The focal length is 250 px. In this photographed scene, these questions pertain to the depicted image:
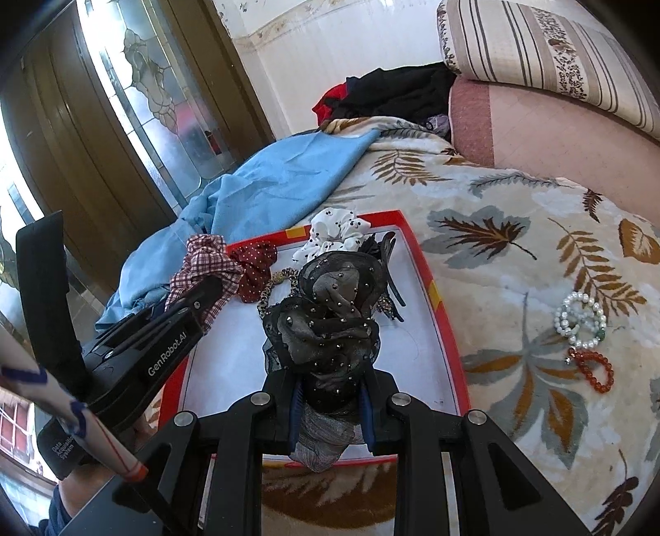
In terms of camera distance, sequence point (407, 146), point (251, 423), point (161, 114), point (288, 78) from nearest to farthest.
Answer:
point (251, 423)
point (407, 146)
point (161, 114)
point (288, 78)

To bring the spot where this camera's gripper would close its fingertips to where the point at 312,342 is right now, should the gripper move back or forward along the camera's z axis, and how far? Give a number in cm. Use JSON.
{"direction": "back", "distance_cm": 4.1}

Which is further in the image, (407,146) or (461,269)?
(407,146)

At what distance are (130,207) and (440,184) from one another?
37.96 inches

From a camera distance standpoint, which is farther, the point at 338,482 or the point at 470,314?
the point at 470,314

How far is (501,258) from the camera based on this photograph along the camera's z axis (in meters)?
0.234

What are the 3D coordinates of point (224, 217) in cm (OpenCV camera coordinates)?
(-18.0, -11.9, 41.4)

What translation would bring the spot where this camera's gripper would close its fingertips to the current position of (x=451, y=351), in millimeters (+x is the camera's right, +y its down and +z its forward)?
(95, 15, 43)

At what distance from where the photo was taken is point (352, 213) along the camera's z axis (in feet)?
0.932

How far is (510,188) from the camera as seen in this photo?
31.2 centimetres

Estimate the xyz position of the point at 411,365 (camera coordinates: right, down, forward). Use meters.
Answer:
(0.070, 0.066, 0.190)

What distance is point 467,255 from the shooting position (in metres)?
0.254

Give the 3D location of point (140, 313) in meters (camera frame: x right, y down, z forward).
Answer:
(-0.142, 0.023, 0.156)

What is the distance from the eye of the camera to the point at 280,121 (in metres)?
1.028

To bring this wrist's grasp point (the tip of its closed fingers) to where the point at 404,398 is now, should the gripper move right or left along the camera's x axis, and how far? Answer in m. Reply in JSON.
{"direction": "right", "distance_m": 0.025}

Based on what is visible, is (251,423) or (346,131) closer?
(251,423)

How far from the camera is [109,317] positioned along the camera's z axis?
37.2cm

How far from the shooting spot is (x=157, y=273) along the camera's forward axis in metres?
0.315

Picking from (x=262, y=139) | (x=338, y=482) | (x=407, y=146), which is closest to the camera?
(x=338, y=482)

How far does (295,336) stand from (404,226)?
0.234 m

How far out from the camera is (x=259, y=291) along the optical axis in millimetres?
282

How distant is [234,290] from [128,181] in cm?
86.5

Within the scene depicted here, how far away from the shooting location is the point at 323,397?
8.9 cm

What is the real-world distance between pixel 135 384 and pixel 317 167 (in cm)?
51.9

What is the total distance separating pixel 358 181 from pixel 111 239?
86.9 centimetres

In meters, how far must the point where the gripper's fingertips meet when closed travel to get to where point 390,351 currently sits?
0.093

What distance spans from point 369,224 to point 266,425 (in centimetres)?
24.3
